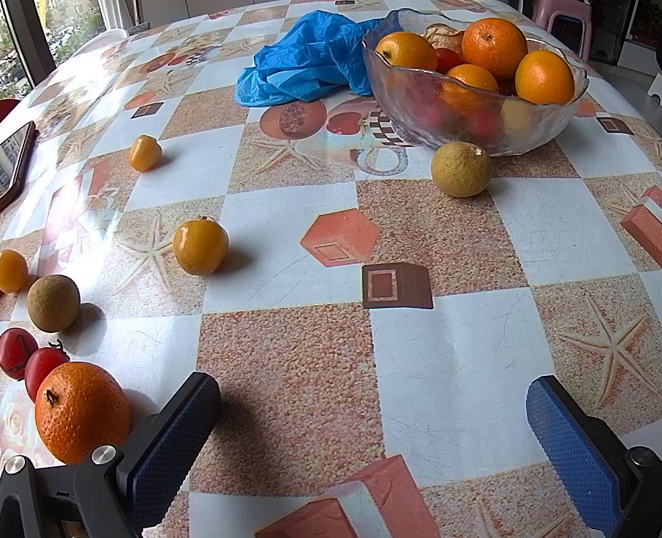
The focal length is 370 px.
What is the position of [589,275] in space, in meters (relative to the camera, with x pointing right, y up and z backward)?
(0.112, -0.003, -0.132)

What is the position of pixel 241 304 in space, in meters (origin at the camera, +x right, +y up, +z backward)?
(-0.035, -0.014, -0.141)

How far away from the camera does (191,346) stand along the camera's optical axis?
132 mm

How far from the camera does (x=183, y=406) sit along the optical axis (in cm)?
9.1

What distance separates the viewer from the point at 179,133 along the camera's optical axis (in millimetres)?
225

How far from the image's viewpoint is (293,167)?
0.188 meters

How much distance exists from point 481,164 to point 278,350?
0.115 meters

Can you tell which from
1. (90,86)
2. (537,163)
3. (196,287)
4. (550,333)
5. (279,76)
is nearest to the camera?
(550,333)

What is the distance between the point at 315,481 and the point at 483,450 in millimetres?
54

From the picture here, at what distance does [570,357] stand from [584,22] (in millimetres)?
1741

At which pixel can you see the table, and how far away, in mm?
[446,341], 124 mm

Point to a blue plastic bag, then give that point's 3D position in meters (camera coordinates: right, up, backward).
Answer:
(303, 61), at (-0.022, 0.137, -0.217)

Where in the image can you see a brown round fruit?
(53, 302)

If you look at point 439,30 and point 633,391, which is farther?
point 439,30

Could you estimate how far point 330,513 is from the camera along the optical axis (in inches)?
3.68

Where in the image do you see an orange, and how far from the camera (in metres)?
[83,413], 0.092 metres

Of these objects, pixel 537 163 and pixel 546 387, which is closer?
pixel 546 387

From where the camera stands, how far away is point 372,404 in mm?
113

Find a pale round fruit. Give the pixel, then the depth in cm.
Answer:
(461, 168), 14.8 cm

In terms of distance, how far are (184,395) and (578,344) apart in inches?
5.43

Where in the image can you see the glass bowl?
(487, 127)

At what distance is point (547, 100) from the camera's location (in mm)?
150

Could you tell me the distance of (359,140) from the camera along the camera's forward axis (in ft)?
0.651
